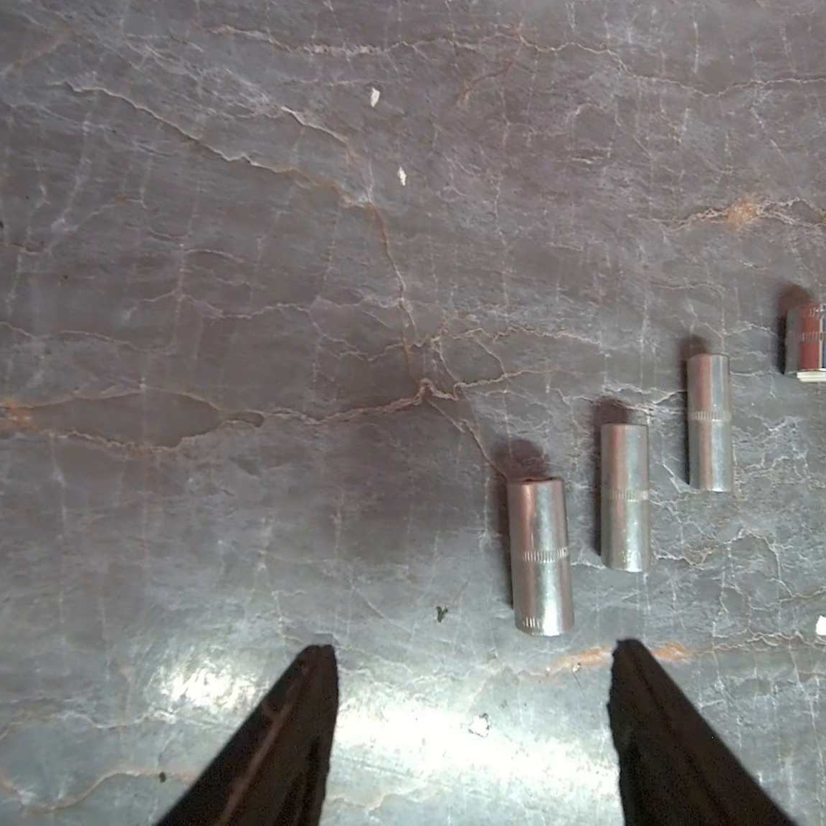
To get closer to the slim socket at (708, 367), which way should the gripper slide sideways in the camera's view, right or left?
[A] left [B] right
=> [B]
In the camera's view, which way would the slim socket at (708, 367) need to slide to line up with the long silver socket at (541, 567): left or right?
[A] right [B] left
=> [B]
